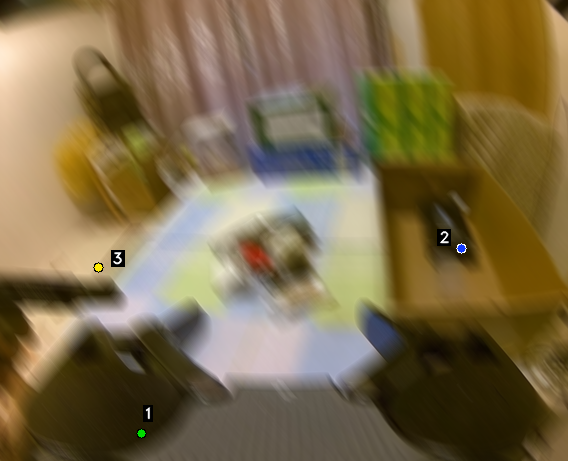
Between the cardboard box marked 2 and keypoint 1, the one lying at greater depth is the cardboard box marked 2.
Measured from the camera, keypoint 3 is 109 centimetres away.
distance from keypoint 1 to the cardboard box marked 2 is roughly 44 centimetres
